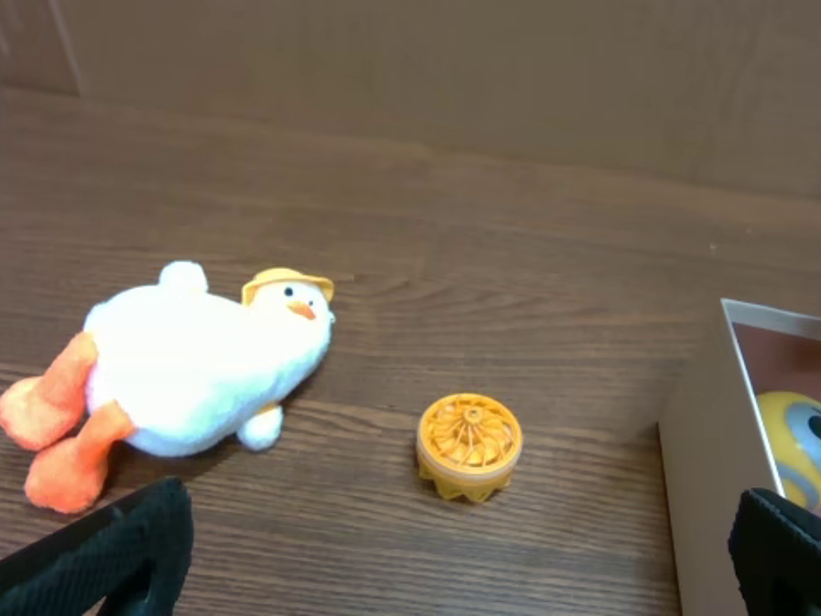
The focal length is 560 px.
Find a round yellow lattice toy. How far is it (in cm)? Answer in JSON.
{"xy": [469, 428], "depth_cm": 27.4}
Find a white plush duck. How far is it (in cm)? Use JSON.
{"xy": [183, 365], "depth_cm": 23.5}
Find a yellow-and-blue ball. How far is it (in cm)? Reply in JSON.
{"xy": [811, 444], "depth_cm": 25.1}
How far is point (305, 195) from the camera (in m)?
0.480
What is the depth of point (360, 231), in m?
0.446
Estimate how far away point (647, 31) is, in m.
0.516
